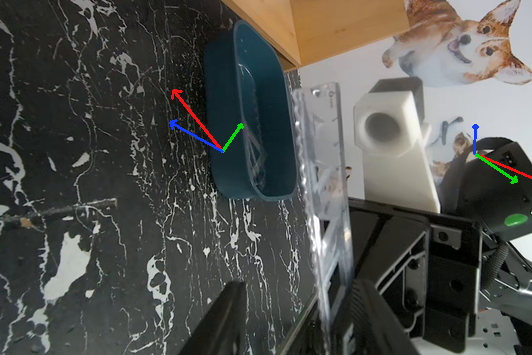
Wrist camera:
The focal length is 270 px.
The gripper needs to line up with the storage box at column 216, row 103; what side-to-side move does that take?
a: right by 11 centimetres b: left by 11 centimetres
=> b
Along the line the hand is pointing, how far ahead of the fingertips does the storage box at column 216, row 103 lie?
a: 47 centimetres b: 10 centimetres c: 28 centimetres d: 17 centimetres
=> c
